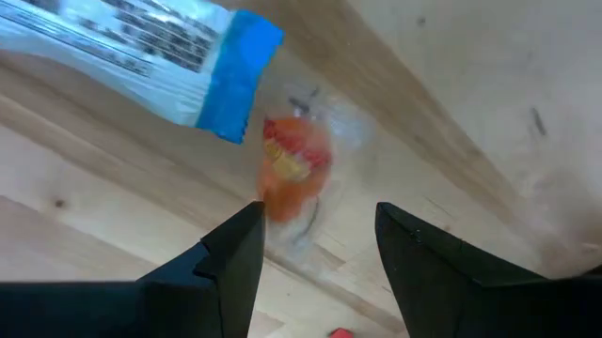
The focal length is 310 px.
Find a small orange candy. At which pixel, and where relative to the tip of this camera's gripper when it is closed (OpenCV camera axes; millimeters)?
(293,168), offset (-13, -18, 0)

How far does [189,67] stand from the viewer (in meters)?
0.07

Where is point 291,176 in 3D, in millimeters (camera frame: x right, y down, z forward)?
(-3, 3, 111)

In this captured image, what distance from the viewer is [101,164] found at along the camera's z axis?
10.7 cm

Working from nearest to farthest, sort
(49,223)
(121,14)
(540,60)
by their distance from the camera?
(121,14)
(540,60)
(49,223)

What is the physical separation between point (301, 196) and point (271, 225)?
20 millimetres

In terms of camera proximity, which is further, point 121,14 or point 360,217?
point 360,217

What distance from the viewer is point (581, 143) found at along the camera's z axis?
10.5 cm

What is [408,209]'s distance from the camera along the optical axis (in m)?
0.12

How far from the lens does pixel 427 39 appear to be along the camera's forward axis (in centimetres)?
8.5

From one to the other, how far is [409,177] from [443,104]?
2.9 centimetres

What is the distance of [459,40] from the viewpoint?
8.5cm

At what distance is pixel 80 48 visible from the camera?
0.232 ft

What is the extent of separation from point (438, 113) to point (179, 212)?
0.331 feet

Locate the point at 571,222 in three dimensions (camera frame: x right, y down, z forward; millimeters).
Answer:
(114, 23, 127)

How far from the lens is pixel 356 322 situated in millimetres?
167

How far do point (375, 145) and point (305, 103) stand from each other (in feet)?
0.10

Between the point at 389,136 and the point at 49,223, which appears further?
the point at 49,223
